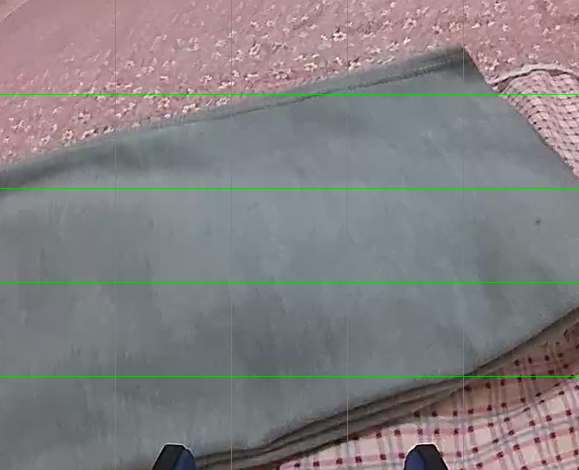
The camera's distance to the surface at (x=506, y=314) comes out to 145 millimetres.
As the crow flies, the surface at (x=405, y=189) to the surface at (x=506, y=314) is 64 millimetres.
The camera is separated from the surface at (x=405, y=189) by 187 millimetres.
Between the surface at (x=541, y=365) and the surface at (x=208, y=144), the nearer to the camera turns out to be the surface at (x=541, y=365).
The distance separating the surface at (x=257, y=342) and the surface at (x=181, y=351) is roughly 26 millimetres.
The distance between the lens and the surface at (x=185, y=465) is 105 millimetres.
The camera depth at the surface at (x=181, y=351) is 158 millimetres.
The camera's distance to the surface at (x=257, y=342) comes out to 155 millimetres.
